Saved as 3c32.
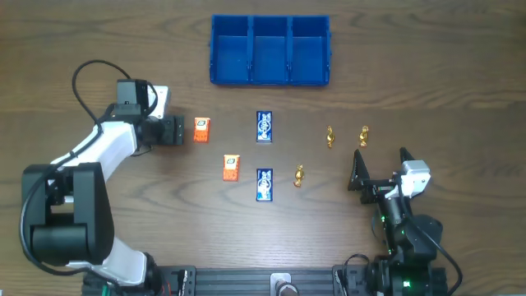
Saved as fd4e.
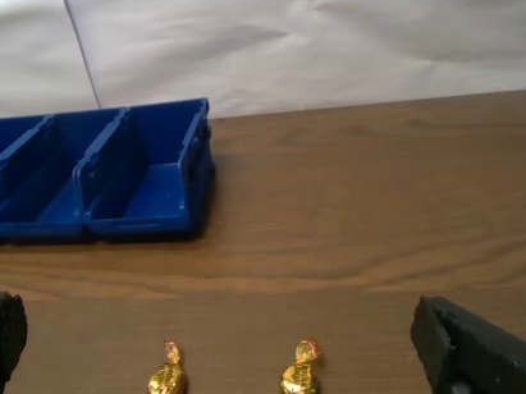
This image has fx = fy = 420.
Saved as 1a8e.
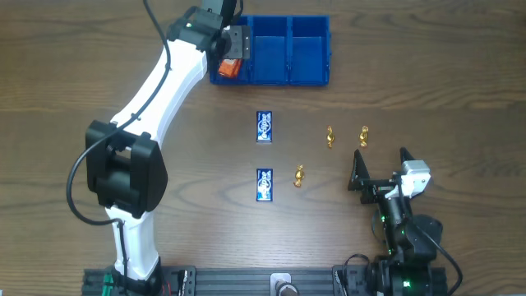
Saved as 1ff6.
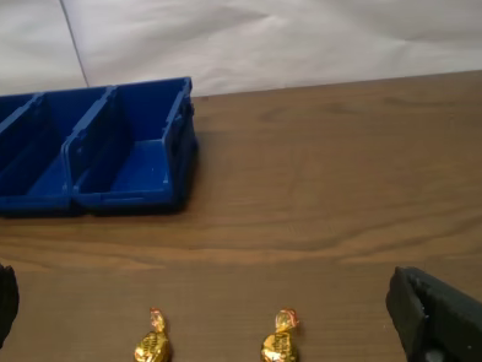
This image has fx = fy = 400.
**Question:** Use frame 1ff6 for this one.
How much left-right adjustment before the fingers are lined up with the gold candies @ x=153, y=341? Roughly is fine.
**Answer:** Left by 36 mm

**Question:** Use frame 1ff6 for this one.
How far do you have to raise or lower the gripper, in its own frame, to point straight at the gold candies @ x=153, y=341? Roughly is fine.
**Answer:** Down by 162 mm

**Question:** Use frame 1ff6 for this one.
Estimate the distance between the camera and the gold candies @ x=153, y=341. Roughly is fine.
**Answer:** 260 mm

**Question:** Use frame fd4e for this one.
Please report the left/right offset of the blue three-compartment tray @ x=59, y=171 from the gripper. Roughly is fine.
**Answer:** Left by 202 mm

